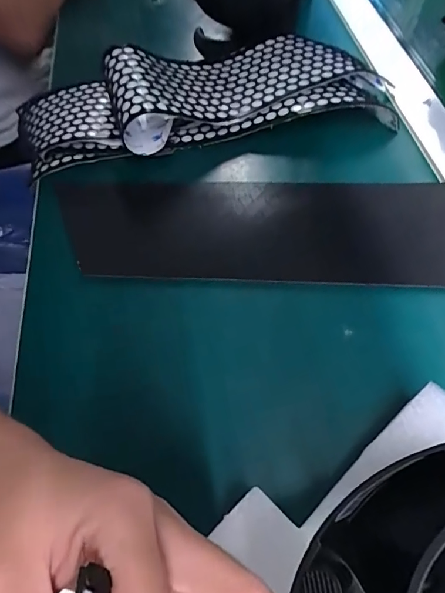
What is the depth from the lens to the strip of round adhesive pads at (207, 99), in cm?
38.3
